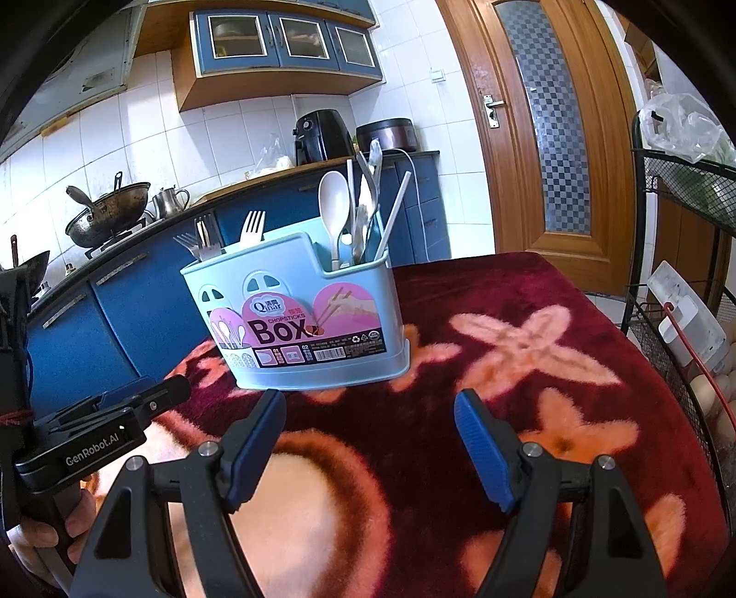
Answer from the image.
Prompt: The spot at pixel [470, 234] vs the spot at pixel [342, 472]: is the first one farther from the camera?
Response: yes

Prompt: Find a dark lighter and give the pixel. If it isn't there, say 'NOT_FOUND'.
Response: NOT_FOUND

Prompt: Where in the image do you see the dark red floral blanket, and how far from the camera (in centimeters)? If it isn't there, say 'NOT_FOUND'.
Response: [529, 368], 20.5 cm

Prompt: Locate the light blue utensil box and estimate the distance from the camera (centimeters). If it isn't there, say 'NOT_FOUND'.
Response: [304, 318], 22.1 cm

